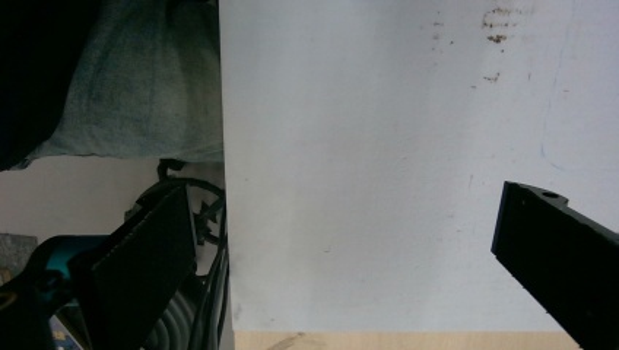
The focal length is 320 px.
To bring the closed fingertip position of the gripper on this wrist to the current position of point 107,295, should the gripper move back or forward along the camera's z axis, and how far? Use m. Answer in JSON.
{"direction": "back", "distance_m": 0.052}

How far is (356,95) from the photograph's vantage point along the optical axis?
28.2cm

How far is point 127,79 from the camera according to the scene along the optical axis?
31.6 cm

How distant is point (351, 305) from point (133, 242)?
30.8cm

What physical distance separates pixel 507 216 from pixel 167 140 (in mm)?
340

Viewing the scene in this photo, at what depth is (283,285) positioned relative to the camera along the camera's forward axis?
32.8 cm

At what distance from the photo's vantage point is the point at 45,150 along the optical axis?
351 millimetres

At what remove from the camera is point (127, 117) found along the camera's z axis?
0.33 meters

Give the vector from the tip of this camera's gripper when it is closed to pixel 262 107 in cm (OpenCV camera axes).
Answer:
(-5.1, -6.6, 16.9)

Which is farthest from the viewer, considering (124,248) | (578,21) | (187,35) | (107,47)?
(187,35)

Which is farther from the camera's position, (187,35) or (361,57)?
(187,35)

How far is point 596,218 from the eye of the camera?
32.3 cm

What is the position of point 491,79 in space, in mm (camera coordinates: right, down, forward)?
(163, -85, 283)

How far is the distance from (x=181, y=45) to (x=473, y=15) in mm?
283

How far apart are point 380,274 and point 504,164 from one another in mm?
164

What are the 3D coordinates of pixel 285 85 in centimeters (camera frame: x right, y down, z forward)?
(-2.1, -7.8, 27.7)

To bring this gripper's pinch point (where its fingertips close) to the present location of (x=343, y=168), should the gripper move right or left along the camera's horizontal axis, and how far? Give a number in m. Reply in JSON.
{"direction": "right", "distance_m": 0.024}

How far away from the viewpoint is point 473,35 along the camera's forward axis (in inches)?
10.73

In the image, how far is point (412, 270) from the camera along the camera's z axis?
12.98 inches

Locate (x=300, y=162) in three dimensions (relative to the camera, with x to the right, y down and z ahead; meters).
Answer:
(-0.009, -0.011, 0.296)

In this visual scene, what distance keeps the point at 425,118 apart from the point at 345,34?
104 millimetres

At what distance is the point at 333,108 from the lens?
28.4cm

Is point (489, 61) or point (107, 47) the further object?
point (107, 47)

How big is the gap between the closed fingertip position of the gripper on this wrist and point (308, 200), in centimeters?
19.4

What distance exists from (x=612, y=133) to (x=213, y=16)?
42.2cm

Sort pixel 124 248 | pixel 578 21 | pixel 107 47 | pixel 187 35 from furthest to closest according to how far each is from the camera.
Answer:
pixel 187 35
pixel 107 47
pixel 578 21
pixel 124 248

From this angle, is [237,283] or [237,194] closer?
[237,194]
